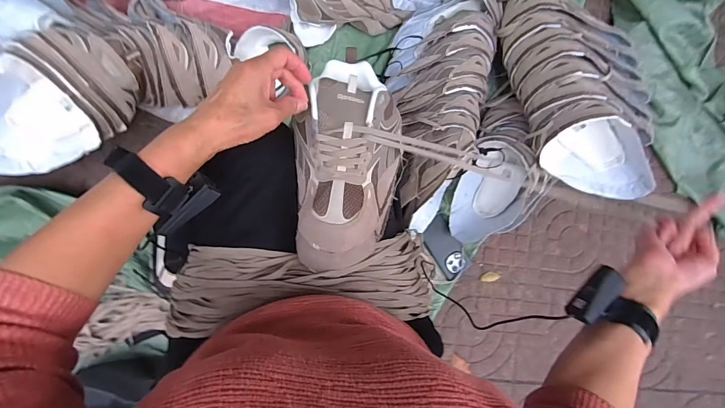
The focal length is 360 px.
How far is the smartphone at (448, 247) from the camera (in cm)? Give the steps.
Edges: (429, 224), (461, 273)
Actual size across the view ≈ 14.3 cm
Apparent size = √((461 - 429)² + (273 - 224)²) = 59 px
Depth = focal length × actual size / apparent size = 360 × 14.3 / 59 = 87.3 cm
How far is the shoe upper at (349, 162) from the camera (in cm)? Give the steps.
Edges: (339, 60), (339, 269)
Actual size across the view ≈ 26.4 cm
Apparent size = 269 - 60 = 209 px
Depth = focal length × actual size / apparent size = 360 × 26.4 / 209 = 45.5 cm
